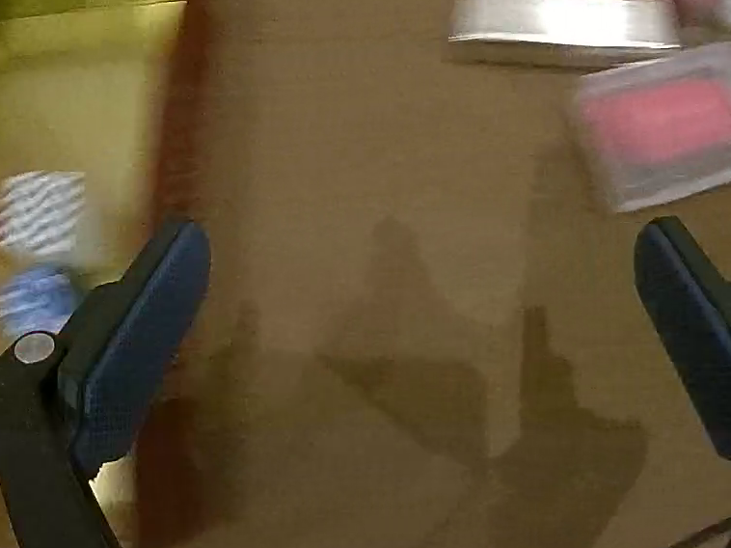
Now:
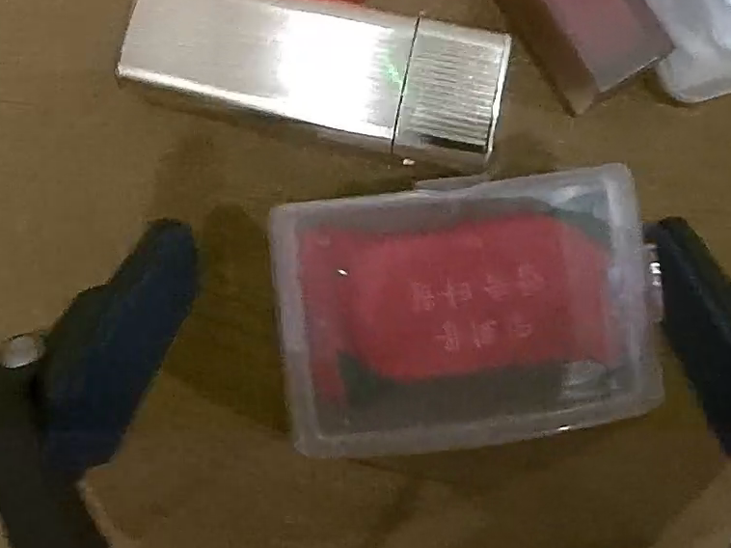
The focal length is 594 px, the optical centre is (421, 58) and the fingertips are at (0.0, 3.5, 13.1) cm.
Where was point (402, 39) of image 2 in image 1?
[614, 3]
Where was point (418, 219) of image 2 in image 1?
[646, 78]
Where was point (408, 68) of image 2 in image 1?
[623, 15]
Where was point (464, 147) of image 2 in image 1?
[656, 47]
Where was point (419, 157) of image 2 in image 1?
[636, 52]
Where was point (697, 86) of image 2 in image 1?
out of view
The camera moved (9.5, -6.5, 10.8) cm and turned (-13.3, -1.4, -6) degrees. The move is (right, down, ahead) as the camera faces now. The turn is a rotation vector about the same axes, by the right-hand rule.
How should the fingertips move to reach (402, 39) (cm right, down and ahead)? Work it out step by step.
Same point in image 1: (614, 3)
Lens distortion: small
With the camera's turn undone = (614, 3) rotated by (13.3, 1.4, 6) degrees = (652, -120)
Disparity in x = 652 - 402 = 250 px
Pixels from centre = 652 - 421 = 231 px
Depth = (focal length · move right - pixels from centre · move ahead) / disparity = (594 · 9.5 - 231 · 10.8) / 250 = (5643 - 2494.8) / 250 = 3148.2 / 250 = 12.6 cm
Right of the camera = (x - centre x) · depth / focal length = (402 - 421) · 12.6 / 594 = -0.4 cm
Down from the camera = (y - centre y) · depth / focal length = (39 - 58) · 12.6 / 594 = -0.4 cm
From the fingertips = (right, down, depth) - fingertips = (-0.4, -0.4, 12.6) - (0.0, 3.5, 13.1) = (-0.4, -3.9, -0.5) cm
Between the fingers? no
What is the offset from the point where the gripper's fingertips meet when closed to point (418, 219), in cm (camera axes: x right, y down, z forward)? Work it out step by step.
Same point in image 1: (646, 78)
Lens distortion: small
With the camera's turn undone = (646, 78) rotated by (13.3, 1.4, 6) degrees = (670, -37)
Disparity in y = -37 - 219 = -256 px
Pixels from centre = -37 - 58 = -95 px
Depth = (focal length · move down - pixels from centre · move ahead) / disparity = (594 · (-6.5) - (-95) · 10.8) / (-256) = (-3861 - (-1026)) / (-256) = -2835 / (-256) = 11.1 cm
Right of the camera = (x - centre x) · depth / focal length = (418 - 421) · 11.1 / 594 = -0.1 cm
Down from the camera = (y - centre y) · depth / focal length = (219 - 58) · 11.1 / 594 = 3.0 cm
From the fingertips = (right, down, depth) - fingertips = (-0.1, 3.0, 11.1) - (0.0, 3.5, 13.1) = (-0.1, -0.5, -2.0) cm
Between the fingers? yes
